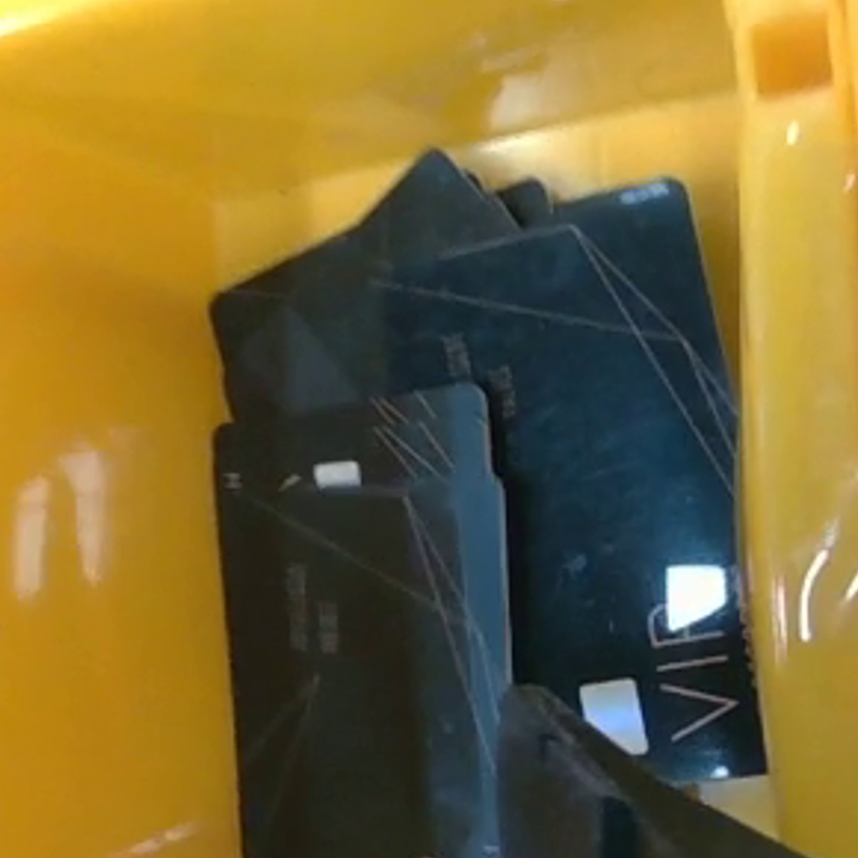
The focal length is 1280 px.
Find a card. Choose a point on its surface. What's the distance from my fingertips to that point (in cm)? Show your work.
Where the fingertips would meet: pixel (227, 728), depth ≈ 14.9 cm
Card: pixel (294, 318), depth ≈ 20.9 cm
Forward = object depth - fingertip depth = 20.9 - 14.9 = 6.0 cm
Right of the fingertips ≈ 0.9 cm
Down from the fingertips ≈ -5.9 cm
Total distance = √(forward² + right² + down²) = √(6.0² + 0.9² + (-5.9)²) = 8.5 cm
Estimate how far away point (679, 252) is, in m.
0.181
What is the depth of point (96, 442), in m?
0.194
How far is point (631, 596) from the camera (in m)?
0.184
